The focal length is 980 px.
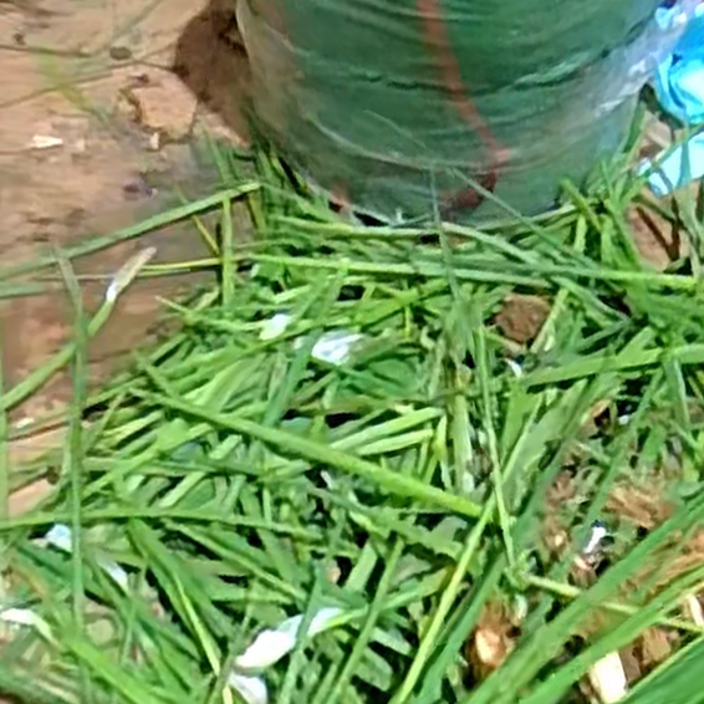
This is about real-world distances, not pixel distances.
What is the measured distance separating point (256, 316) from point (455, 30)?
20.7cm

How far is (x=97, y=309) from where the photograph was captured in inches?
25.68

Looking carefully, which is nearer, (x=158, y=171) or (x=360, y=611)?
(x=360, y=611)

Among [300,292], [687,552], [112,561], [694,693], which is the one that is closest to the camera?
[694,693]

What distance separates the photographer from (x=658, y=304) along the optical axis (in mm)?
603

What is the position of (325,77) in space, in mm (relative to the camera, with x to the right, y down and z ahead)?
(-17, -176, 621)

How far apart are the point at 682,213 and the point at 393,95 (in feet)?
0.827

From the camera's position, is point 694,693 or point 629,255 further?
point 629,255

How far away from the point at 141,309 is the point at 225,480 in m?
0.162

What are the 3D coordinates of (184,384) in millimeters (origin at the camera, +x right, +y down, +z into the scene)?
(-95, 18, 575)

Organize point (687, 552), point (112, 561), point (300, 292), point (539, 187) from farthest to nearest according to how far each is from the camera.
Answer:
1. point (539, 187)
2. point (300, 292)
3. point (112, 561)
4. point (687, 552)

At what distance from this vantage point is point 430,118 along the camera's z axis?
0.605 meters

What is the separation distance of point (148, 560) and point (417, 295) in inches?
8.63

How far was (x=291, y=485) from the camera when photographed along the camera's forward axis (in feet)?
1.758

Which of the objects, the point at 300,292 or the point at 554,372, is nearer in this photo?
the point at 554,372

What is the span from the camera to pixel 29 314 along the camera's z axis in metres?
0.648

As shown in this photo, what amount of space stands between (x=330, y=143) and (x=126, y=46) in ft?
0.831

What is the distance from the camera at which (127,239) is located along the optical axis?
0.686 metres

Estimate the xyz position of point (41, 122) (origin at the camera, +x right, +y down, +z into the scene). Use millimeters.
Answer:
(-235, -175, 753)

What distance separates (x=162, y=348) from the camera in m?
0.617

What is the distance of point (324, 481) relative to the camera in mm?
531

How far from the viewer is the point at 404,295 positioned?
23.83 inches

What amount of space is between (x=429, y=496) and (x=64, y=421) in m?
0.234
